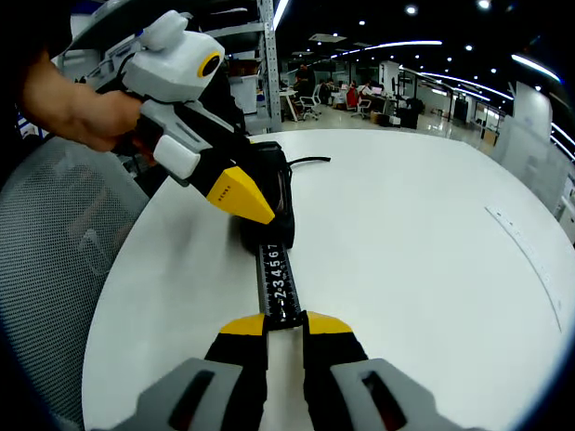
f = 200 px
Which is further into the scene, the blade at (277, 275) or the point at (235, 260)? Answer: Probably the point at (235, 260).
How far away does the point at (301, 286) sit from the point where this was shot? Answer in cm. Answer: Its depth is about 15.1 cm.
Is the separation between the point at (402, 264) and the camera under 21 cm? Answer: Yes.
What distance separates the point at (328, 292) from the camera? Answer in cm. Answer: It's about 14.5 cm away.
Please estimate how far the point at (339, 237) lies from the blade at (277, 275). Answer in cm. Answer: 8.2 cm
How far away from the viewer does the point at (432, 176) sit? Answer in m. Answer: 0.297 m, roughly.
